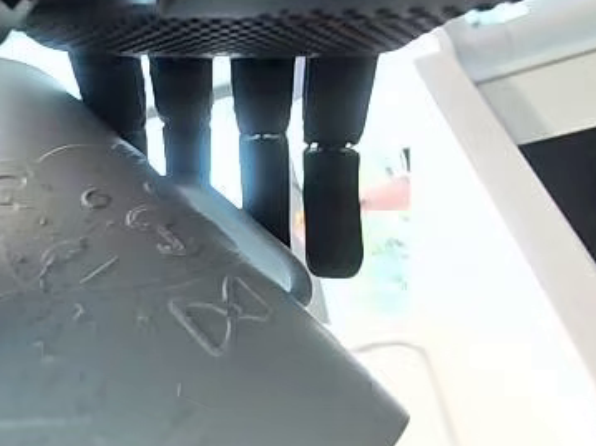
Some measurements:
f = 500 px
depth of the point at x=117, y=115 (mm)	123
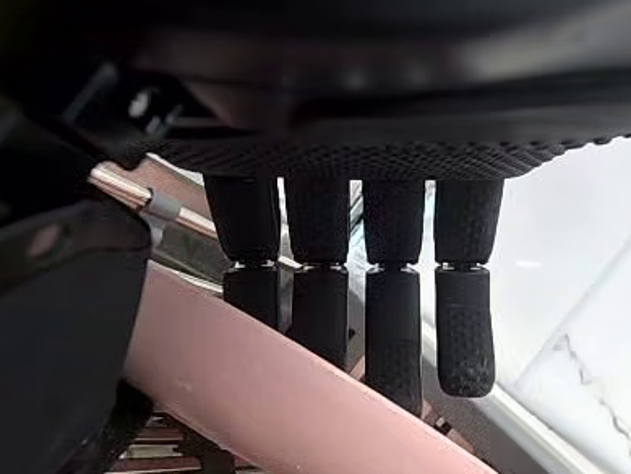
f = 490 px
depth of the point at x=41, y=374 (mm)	66
